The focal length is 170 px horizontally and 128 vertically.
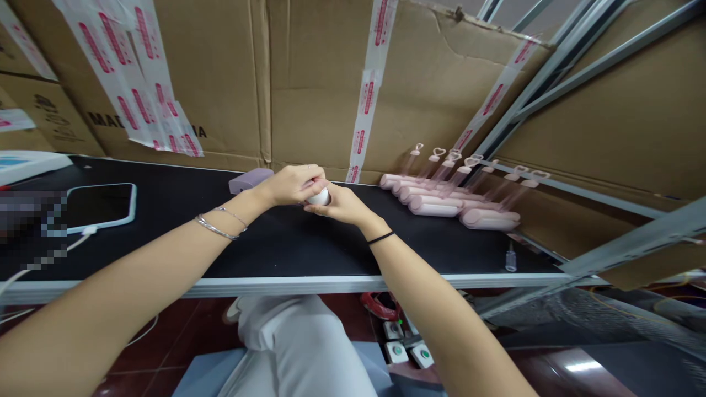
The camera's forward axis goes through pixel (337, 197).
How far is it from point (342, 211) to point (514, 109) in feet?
1.930

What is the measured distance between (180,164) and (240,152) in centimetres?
16.6

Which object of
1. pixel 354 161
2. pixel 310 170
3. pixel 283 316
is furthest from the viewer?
pixel 354 161

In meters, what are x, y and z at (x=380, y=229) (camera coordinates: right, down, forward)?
(0.061, 0.060, 0.250)

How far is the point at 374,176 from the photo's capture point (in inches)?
22.11

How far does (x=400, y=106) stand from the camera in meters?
0.438

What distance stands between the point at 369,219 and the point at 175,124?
527 mm

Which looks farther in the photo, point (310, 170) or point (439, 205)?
point (439, 205)

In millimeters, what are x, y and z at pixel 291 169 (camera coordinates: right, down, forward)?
(-65, -52, 243)

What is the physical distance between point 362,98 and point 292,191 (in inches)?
14.52

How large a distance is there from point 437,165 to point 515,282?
0.364m

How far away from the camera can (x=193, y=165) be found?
0.475 m

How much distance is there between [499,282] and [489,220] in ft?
0.552

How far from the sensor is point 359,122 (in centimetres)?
45.4

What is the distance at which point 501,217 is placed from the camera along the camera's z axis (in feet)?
1.351

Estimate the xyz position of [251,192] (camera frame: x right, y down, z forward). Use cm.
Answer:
(-11.9, -1.0, 24.1)

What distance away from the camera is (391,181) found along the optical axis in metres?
0.526

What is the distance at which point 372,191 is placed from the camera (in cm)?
52.9

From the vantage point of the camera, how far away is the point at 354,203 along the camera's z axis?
0.269 m

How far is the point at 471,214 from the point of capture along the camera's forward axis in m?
0.418

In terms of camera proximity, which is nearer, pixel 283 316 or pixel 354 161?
pixel 283 316

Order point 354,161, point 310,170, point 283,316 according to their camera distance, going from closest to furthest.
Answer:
point 310,170 → point 283,316 → point 354,161
